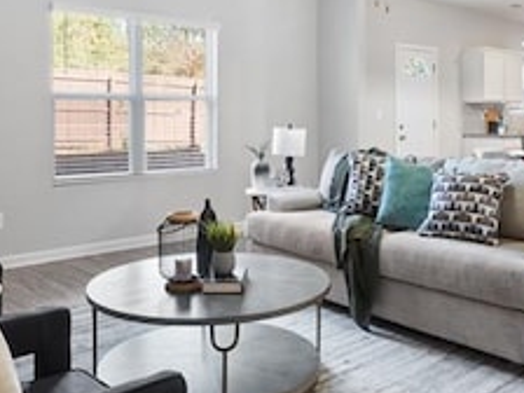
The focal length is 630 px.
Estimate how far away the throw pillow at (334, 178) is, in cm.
435.9
